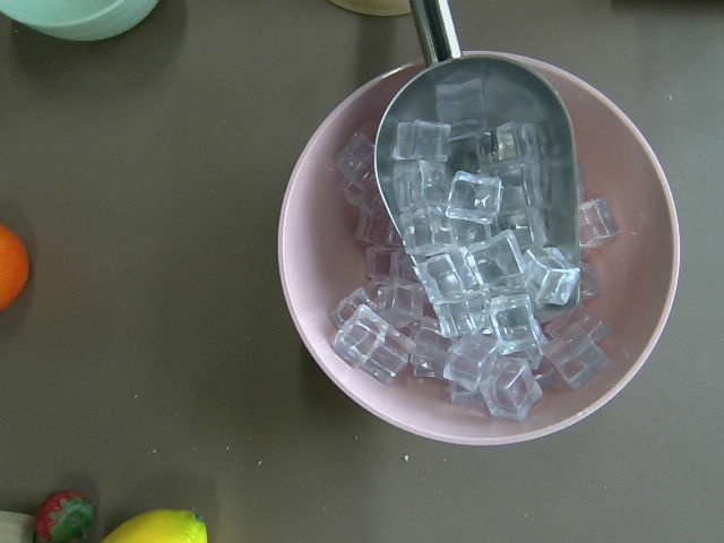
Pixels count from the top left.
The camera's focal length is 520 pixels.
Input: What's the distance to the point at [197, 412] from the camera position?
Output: about 35.8 cm
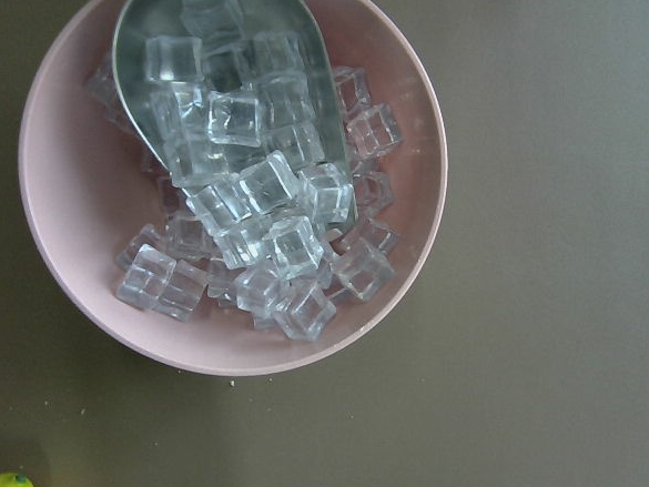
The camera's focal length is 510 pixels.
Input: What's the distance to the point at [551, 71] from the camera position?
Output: about 34.5 cm
